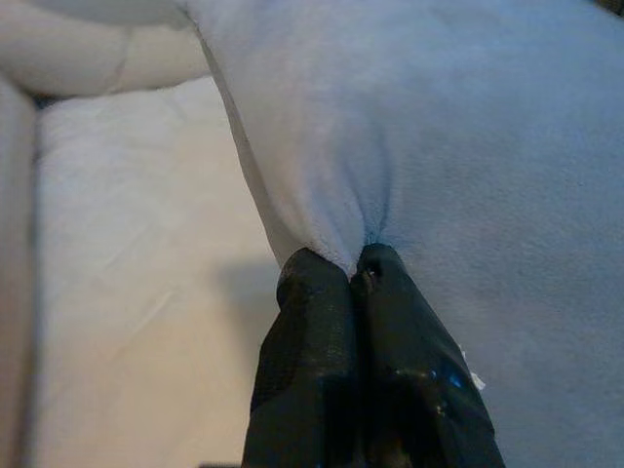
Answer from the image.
Prompt: depth from camera for the spot at (x=415, y=123)
a: 108 mm b: 68 mm
Response: a

Prompt: How far into the scene is the spot at (x=94, y=253), counting from the camera?
a: 436 mm b: 207 mm
Response: a

Prompt: what depth is the spot at (x=97, y=366) at
a: 322 mm b: 607 mm
Response: a

Prompt: How far off is the spot at (x=35, y=305) from whoever took this picture?
a: 202 mm b: 367 mm c: 667 mm
Response: b

